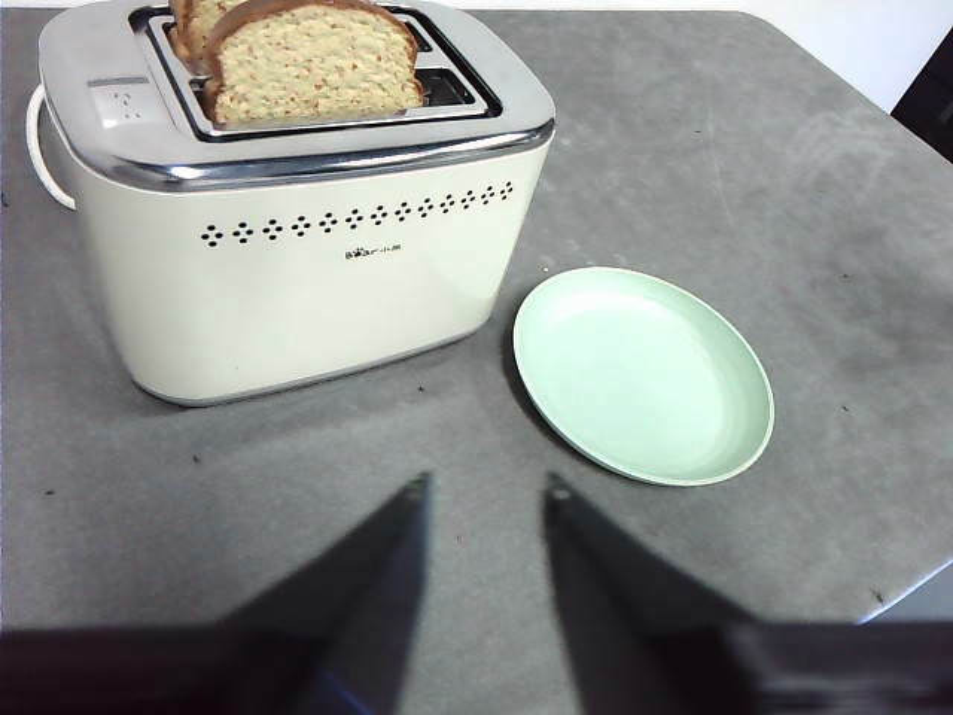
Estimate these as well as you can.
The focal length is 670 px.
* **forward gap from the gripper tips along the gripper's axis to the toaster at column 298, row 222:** 21 cm.
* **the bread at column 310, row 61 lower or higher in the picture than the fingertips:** Higher.
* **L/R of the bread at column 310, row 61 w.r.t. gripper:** Left.
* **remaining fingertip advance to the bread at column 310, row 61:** 23 cm.
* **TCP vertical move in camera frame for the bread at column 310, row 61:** Up.
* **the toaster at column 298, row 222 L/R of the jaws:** Left.
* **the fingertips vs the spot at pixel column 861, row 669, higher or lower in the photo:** Higher.
